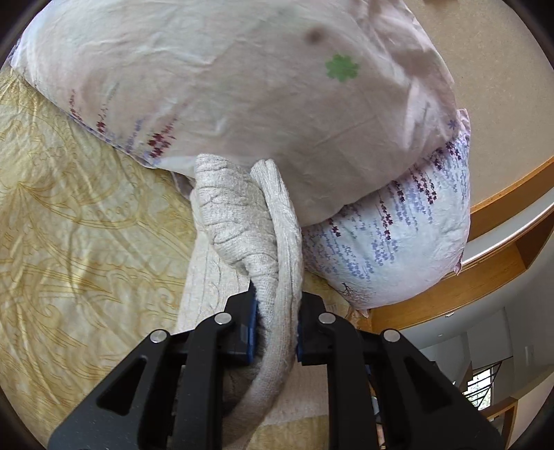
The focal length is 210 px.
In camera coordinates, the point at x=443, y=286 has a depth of 1.286m.
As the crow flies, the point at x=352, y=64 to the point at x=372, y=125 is 0.062m.
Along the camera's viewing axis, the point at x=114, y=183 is 0.161m out.
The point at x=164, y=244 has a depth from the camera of 0.191m.
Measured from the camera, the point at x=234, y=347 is 0.065m away.
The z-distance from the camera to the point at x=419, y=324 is 1.297m.
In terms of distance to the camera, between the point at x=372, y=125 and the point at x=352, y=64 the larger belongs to the point at x=372, y=125.
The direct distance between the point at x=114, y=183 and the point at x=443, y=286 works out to 1.963m.
